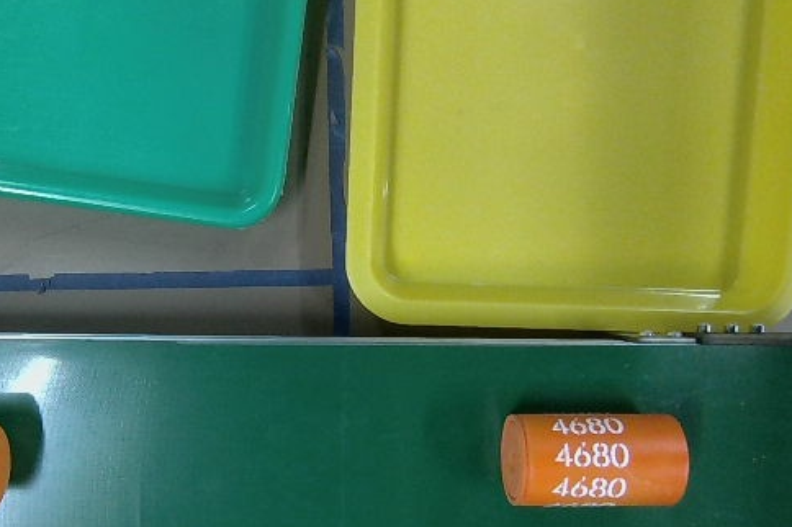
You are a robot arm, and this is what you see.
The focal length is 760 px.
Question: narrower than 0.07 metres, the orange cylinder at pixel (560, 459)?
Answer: yes

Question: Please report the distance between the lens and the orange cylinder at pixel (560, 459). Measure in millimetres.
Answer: The camera is 373 millimetres from the orange cylinder at pixel (560, 459).

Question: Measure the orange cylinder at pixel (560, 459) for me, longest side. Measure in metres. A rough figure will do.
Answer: 0.09 metres.

